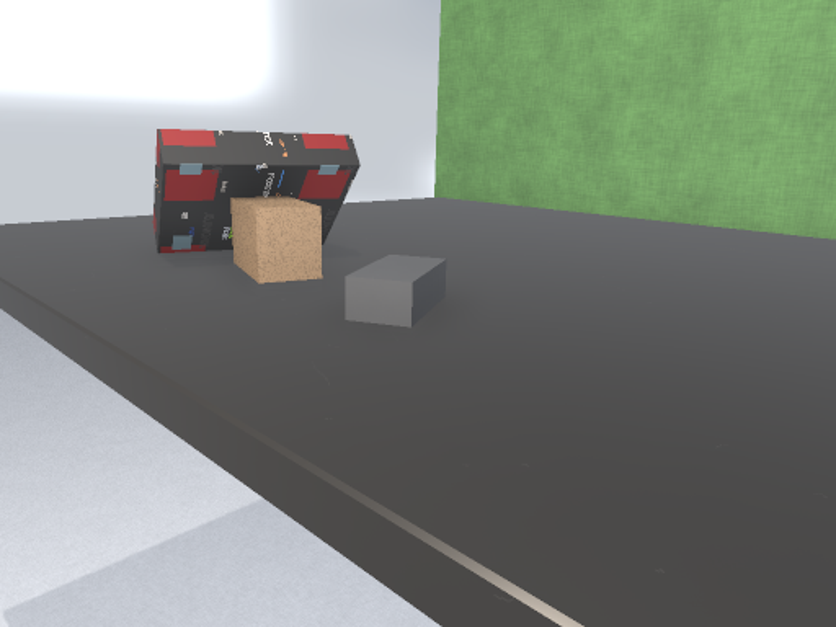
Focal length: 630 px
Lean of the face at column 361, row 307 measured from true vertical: 0°
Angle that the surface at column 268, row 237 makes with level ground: 90°
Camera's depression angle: 15°
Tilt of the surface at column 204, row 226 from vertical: 50°
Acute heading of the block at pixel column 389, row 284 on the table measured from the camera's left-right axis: 74°
